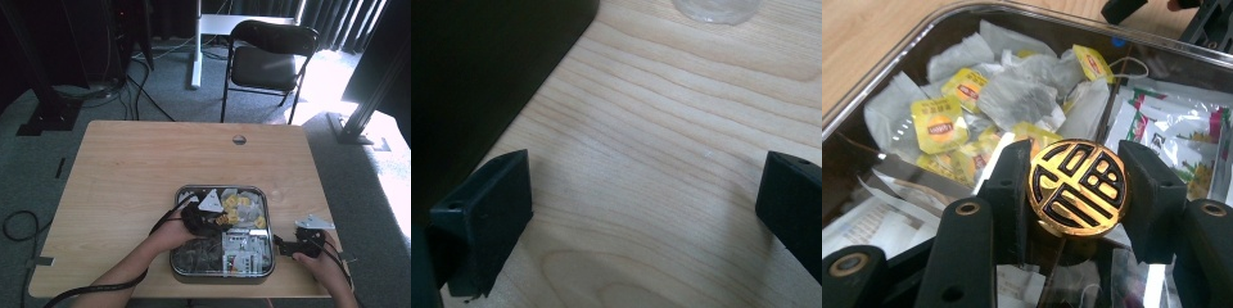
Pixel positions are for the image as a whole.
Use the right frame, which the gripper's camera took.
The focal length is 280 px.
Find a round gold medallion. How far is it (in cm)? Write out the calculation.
Pixel: (1078, 187)
Edge pixels: (1029, 188), (1127, 188)
Span in the image = 1127 − 1029 = 98 px
True span ≈ 3.2 cm
Depth = focal length × true span / span in the image = 280 × 3.2 / 98 = 9.1 cm
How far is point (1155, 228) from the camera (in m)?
0.08
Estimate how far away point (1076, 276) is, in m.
0.12
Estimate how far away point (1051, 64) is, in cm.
18.1
